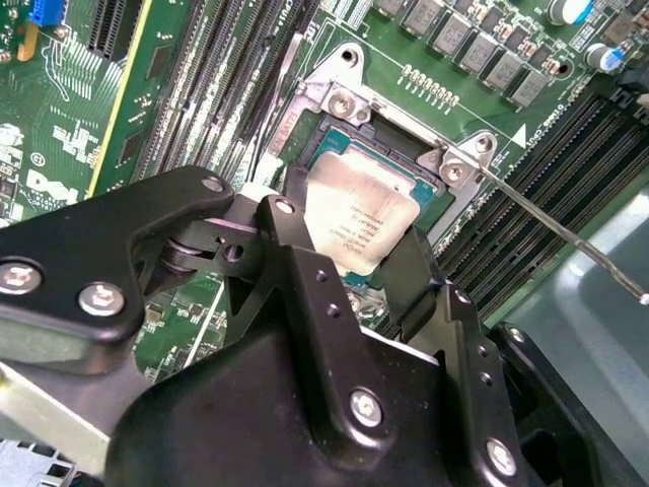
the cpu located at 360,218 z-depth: 15 centimeters
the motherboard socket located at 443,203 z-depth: 15 centimeters
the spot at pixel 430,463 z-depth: 7 centimeters
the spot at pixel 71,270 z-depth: 7 centimeters
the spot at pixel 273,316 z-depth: 9 centimeters
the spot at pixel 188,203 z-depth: 10 centimeters
